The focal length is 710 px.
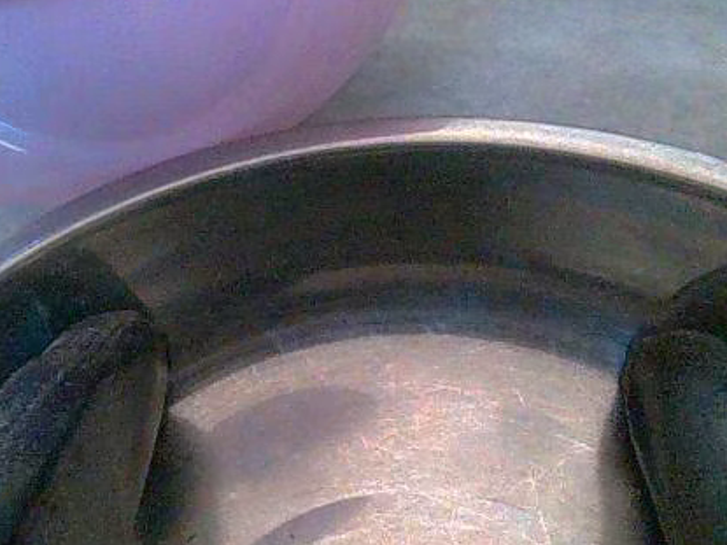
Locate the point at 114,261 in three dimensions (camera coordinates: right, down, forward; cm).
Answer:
(-3.5, -0.2, 9.8)

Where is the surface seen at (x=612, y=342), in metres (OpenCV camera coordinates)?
(0.036, 0.010, 0.106)

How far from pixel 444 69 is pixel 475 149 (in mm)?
56

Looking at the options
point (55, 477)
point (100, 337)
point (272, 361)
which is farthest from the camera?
point (272, 361)

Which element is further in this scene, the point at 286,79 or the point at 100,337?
the point at 286,79

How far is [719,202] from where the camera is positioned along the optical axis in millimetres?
88

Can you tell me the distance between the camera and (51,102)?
91 millimetres

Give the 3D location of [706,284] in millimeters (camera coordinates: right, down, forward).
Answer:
(45, 2, 97)

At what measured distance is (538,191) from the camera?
99 millimetres

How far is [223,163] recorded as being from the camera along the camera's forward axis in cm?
9.5

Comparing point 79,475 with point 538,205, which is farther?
point 538,205

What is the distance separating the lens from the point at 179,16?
8.6cm

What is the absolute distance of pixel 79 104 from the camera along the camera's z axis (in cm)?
9.3

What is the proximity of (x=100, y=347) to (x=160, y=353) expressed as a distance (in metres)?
0.012

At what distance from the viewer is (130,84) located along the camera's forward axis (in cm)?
9.2

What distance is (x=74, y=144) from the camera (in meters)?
0.099

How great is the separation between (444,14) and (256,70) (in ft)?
0.233

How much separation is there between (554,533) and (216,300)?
0.058 metres

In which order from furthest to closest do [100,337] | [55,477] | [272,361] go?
[272,361], [100,337], [55,477]

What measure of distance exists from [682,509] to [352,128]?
0.204ft

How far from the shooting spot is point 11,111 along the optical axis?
0.090 meters

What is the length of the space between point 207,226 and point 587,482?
2.53 inches
